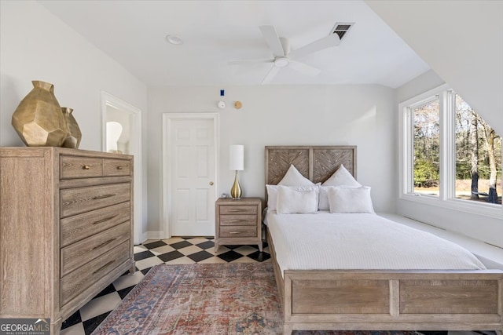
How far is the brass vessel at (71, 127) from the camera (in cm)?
170.4
